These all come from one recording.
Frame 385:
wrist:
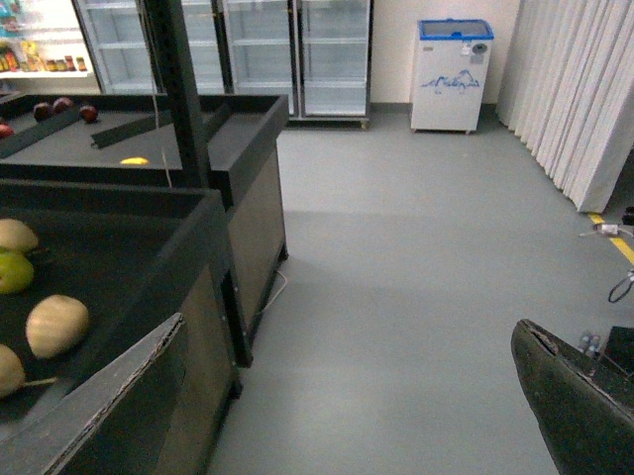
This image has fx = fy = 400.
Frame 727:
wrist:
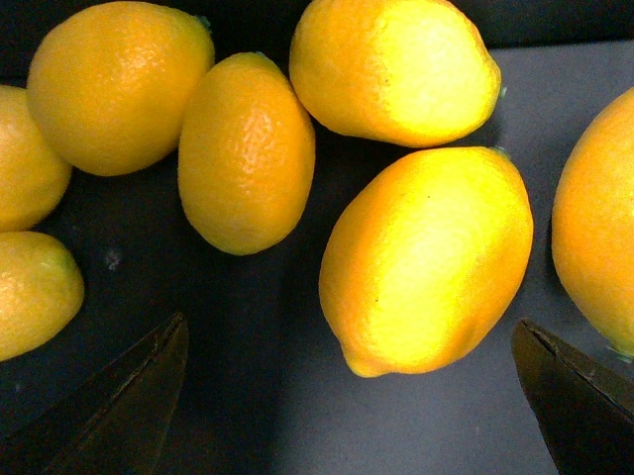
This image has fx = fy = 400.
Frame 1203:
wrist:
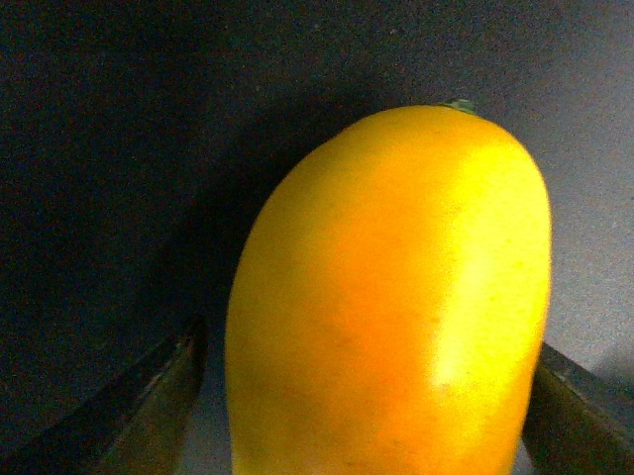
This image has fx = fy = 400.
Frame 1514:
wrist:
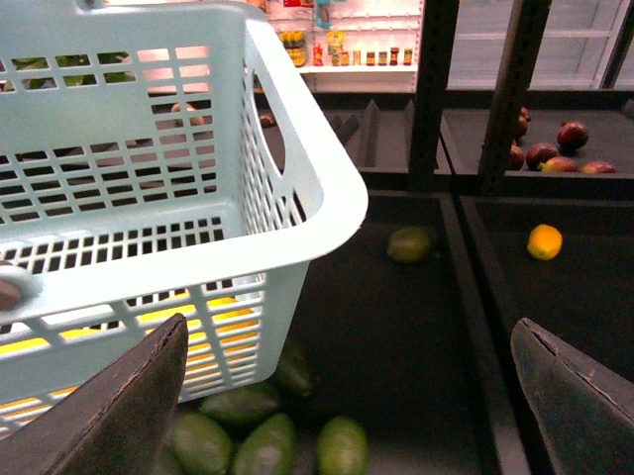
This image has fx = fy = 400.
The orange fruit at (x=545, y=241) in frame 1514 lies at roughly 749 mm from the camera.
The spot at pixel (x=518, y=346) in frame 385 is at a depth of 97 mm.
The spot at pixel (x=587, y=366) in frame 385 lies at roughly 78 mm from the camera.
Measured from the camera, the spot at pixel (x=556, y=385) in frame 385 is 83 mm away.
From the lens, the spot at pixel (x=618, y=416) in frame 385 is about 69 mm away.
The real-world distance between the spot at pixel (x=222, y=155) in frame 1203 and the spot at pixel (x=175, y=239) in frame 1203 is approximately 28 mm.
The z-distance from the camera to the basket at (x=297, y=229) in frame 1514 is 149 mm.
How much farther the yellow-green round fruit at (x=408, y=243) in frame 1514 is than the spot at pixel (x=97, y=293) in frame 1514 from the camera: 595 mm.
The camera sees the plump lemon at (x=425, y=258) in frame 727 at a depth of 116 mm.
